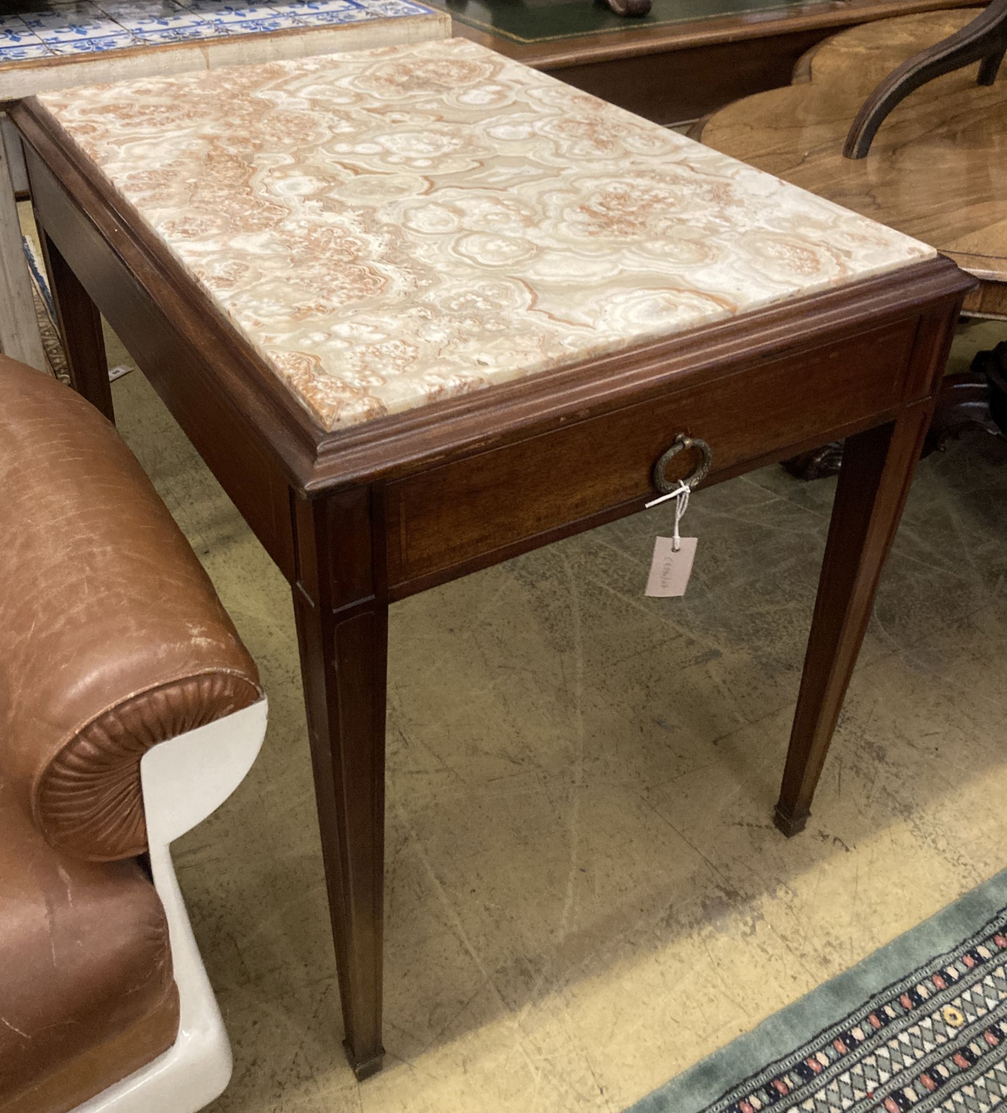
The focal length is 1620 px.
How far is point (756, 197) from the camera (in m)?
1.614
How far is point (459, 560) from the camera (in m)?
1.385
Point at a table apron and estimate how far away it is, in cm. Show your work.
Location: (630, 452)
Edge pixels: (389, 545), (910, 354)
Apparent size = sqrt((910 - 389)^2 + (545 - 354)^2) = 555 px
Physical size ≈ 48.8 cm
Depth = focal length * physical size / apparent size = 1620 * 48.8 / 555 = 142.4 cm
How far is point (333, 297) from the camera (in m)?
1.410
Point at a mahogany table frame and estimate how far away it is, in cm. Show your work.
Location: (493, 478)
Edge pixels: (72, 378), (907, 492)
Apparent size = sqrt((907 - 72)^2 + (492 - 378)^2) = 843 px
Physical size ≈ 74.6 cm
Depth = focal length * physical size / apparent size = 1620 * 74.6 / 843 = 143.4 cm
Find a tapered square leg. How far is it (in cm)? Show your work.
Location: (347, 744)
Edge pixels: (334, 499), (365, 1073)
Apparent size = sqrt((365 - 334)^2 + (1073 - 499)^2) = 575 px
Physical size ≈ 50.6 cm
Depth = focal length * physical size / apparent size = 1620 * 50.6 / 575 = 142.6 cm
